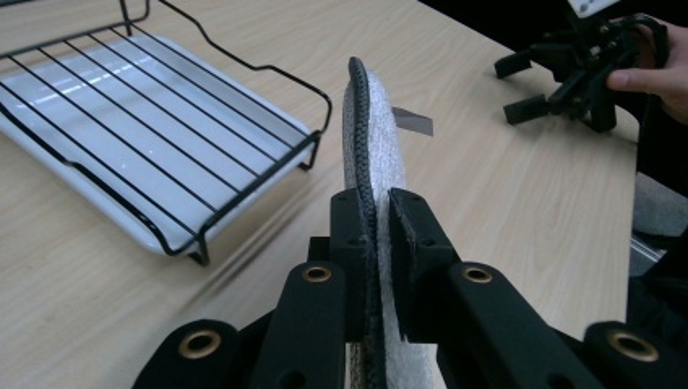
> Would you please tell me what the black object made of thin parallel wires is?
It is a black wire rack.
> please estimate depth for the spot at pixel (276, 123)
269 mm
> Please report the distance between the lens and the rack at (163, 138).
248 mm
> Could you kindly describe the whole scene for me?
A black gripper is holding a grey fabric item with a dark stitched edge above a light wood table. To the left, a black wire rack stands over a white tray. At the upper right, a person's hand is holding another black mechanical device.
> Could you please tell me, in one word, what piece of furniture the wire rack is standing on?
Table
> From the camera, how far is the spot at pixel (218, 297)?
201 mm
